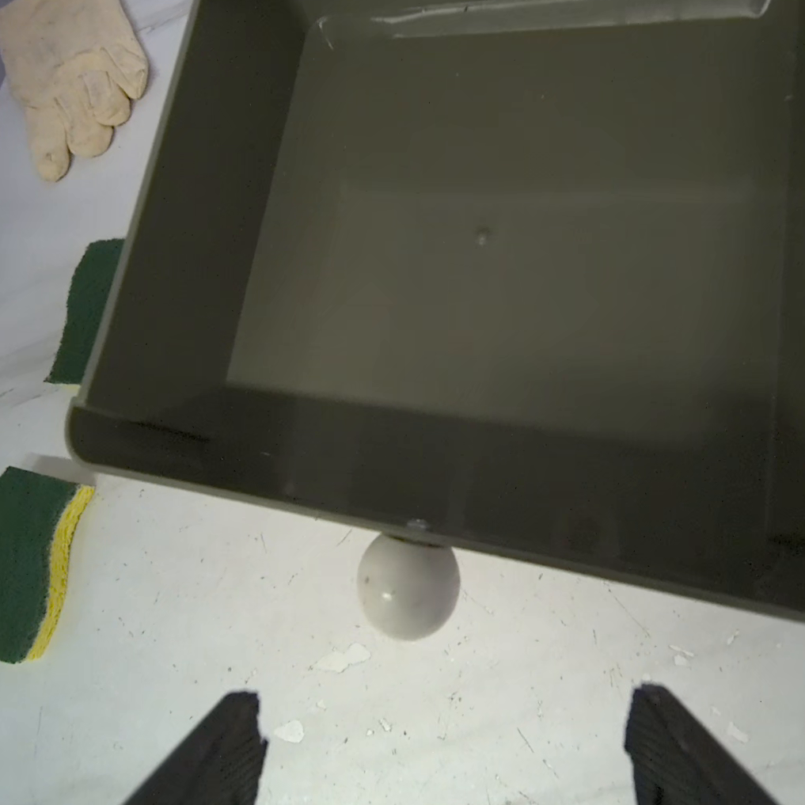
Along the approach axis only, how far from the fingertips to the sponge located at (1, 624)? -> about 7.4 in
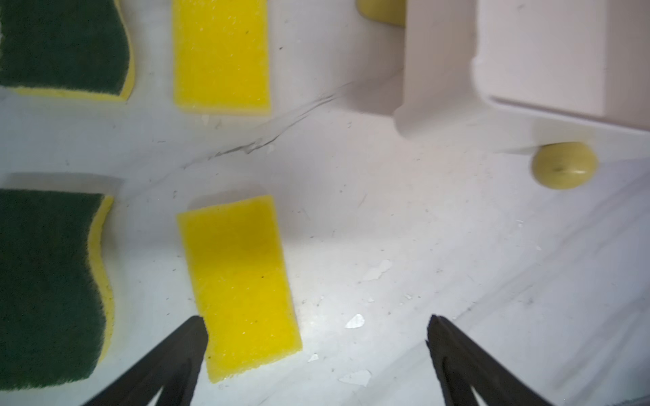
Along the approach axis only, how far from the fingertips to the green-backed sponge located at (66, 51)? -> about 4.4 in
